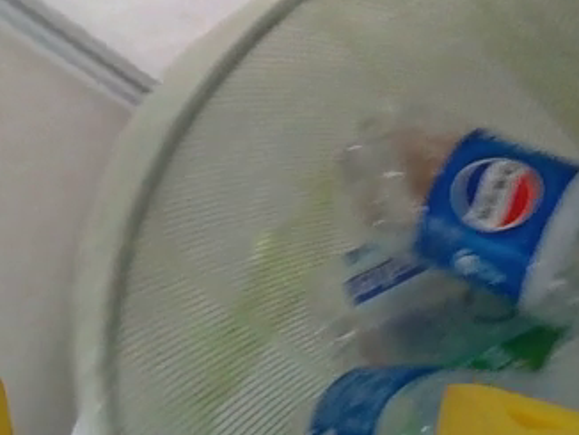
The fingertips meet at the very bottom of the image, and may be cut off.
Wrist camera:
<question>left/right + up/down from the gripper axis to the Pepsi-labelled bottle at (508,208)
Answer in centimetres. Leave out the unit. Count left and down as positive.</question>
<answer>[-9.4, 4.4]</answer>
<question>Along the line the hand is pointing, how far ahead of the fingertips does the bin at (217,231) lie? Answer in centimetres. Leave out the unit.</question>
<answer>23.5</answer>
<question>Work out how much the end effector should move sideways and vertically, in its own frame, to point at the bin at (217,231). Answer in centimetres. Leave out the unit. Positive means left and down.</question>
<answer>[0.4, 11.4]</answer>
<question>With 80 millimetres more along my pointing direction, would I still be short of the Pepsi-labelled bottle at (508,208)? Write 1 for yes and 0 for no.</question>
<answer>1</answer>
